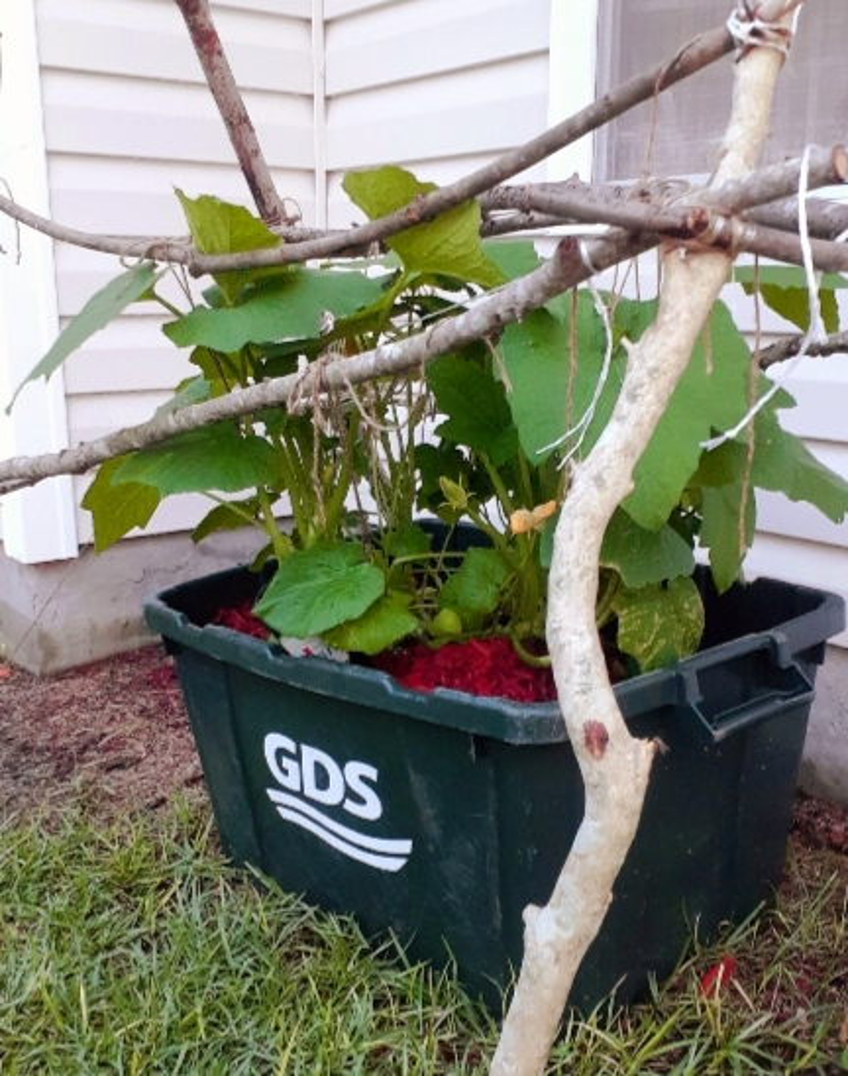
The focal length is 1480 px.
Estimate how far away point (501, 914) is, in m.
1.56
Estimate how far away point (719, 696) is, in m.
1.63
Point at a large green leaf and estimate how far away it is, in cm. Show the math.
Position in the image: (691, 421)
Edge pixels: (640, 523), (737, 328)
Size in the image = sqrt((737 - 640)**2 + (523 - 328)**2) = 218 px
Actual size ~ 20.1 cm
Distance from the camera = focal length * actual size / size in the image = 1480 * 20.1 / 218 = 136.5 cm
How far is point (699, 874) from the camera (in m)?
1.68
